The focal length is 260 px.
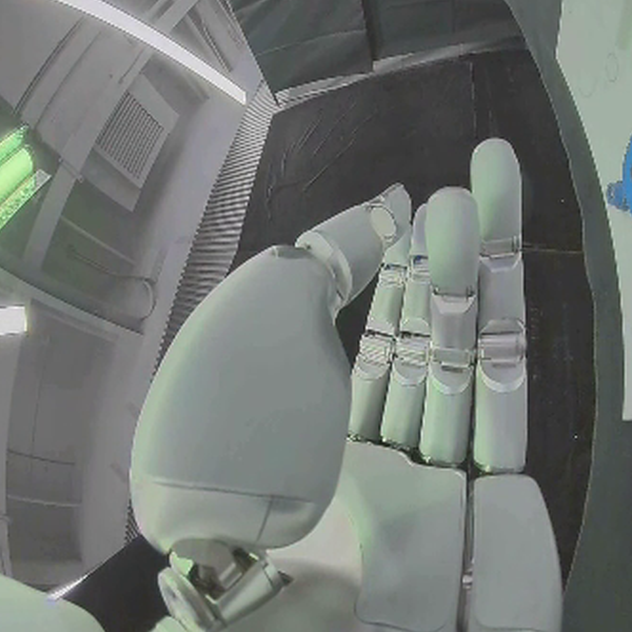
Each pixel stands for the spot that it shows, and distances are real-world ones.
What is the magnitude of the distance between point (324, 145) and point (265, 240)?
1.409 feet

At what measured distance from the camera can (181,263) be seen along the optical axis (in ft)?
4.602

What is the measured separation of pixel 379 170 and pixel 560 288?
684 millimetres

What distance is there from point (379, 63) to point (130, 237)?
65.76 inches

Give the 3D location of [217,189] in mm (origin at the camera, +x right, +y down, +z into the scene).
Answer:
(-591, -595, 1411)

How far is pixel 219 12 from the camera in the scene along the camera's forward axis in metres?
1.747

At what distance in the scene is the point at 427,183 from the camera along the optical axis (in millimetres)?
769

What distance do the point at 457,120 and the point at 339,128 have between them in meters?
0.509

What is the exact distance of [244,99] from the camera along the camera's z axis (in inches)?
62.78

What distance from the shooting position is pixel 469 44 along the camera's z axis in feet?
2.556

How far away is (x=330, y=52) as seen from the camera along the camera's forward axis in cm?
97.6

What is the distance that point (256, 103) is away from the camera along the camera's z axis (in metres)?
1.521

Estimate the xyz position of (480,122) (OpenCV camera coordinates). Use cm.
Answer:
(59.6, -55.5, 71.5)

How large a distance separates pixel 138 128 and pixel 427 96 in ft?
5.766

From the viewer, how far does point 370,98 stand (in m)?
0.991

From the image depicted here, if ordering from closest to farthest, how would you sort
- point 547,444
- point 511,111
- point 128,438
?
point 547,444 < point 511,111 < point 128,438

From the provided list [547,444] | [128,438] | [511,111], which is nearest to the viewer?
[547,444]

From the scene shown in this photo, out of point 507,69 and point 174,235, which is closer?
point 507,69

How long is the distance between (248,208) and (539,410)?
1299mm

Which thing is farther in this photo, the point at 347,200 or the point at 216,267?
the point at 216,267

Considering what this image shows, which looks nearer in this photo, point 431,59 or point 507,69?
point 507,69

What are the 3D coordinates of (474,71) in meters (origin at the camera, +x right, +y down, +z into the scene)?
(0.664, -0.816, 0.762)

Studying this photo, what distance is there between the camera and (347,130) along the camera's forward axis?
100.5 centimetres
